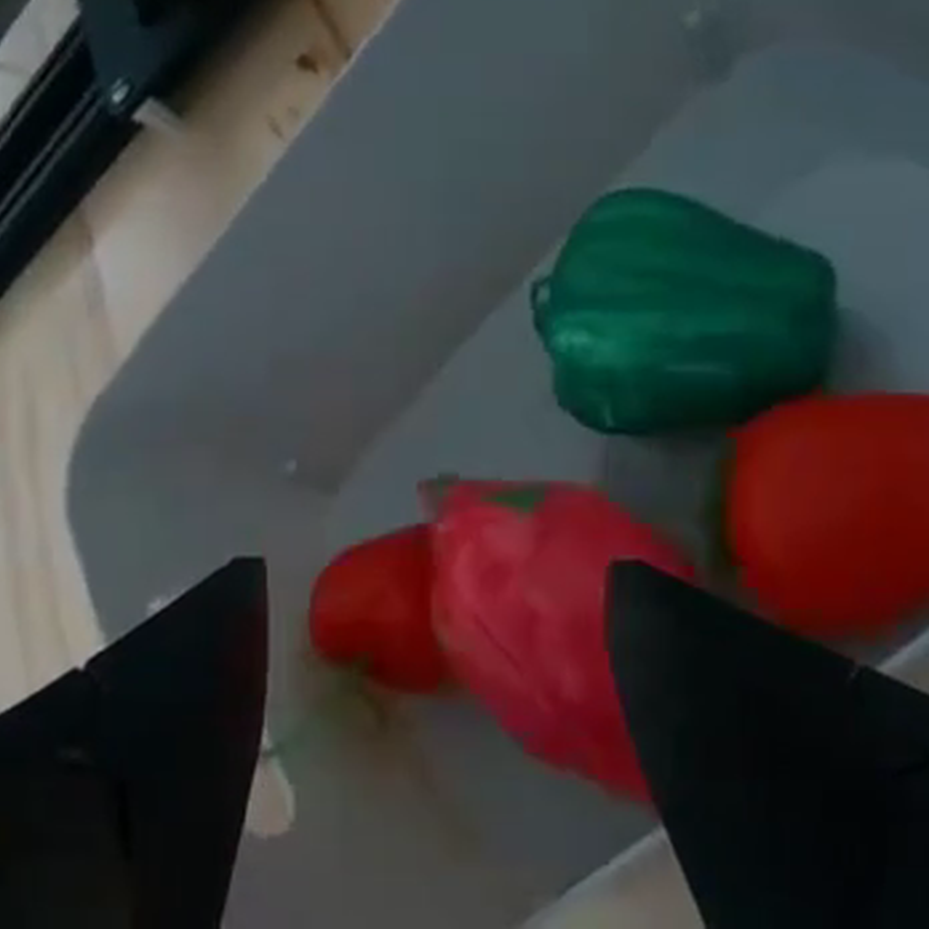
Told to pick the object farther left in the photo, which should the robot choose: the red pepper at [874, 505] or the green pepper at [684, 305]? the green pepper
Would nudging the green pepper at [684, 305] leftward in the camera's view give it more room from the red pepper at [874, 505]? yes
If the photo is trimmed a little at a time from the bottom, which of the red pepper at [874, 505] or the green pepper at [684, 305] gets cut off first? the red pepper
